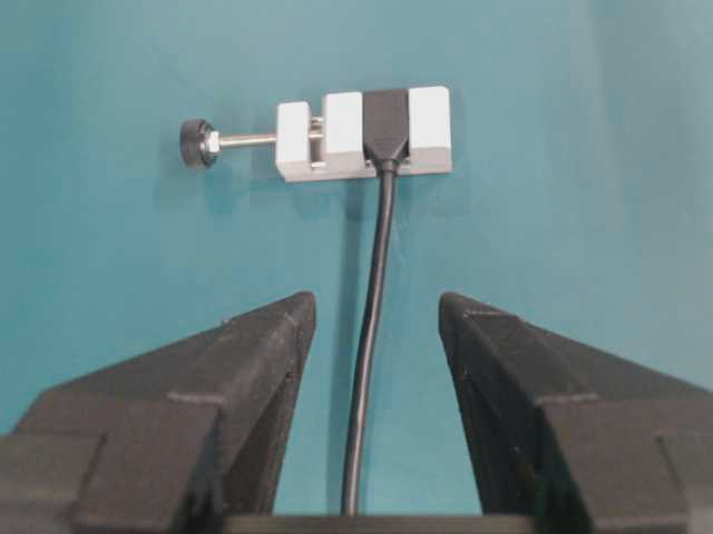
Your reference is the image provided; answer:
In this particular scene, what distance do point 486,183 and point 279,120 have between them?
0.085m

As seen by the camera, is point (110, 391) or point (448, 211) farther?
point (448, 211)

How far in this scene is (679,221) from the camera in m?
0.263

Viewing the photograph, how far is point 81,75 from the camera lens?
32.6 centimetres

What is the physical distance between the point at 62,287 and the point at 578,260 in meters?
0.205

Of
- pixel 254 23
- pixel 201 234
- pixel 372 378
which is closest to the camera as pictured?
pixel 372 378

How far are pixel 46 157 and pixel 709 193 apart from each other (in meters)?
0.274

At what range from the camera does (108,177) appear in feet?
1.001

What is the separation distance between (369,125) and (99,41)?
5.84 inches

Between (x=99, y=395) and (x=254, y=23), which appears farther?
(x=254, y=23)

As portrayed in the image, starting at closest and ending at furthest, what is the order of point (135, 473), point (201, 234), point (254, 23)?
point (135, 473)
point (201, 234)
point (254, 23)

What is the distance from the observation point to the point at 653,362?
0.813ft

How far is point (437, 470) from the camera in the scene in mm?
246

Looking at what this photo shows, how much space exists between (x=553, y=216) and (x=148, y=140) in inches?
6.81

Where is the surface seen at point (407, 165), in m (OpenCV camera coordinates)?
(0.025, -0.039, 0.276)

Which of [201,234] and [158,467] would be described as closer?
[158,467]

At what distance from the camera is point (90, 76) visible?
32.5 cm

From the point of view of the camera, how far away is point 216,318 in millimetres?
276

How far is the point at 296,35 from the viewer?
31.7 cm

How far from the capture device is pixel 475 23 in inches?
12.02

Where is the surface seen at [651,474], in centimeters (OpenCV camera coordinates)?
(2.9, 2.0, 6.8)

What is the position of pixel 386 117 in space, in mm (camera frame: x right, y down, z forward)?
(16, -56, 269)

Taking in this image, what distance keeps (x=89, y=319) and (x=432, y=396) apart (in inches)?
5.48
